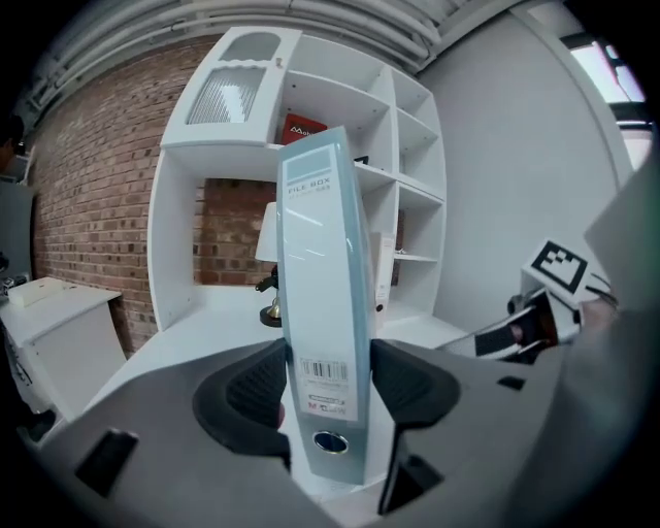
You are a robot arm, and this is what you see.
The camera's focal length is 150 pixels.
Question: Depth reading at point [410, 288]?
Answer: The depth is 0.717 m.

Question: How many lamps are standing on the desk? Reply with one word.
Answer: One

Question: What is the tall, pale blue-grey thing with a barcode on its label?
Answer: It is a file box.

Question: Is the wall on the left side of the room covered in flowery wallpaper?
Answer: No, the wall on the left is brick.

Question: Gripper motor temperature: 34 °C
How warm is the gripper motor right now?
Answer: The gripper motor is at 34 °C.

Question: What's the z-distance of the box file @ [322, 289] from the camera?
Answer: Roughly 0.087 m.

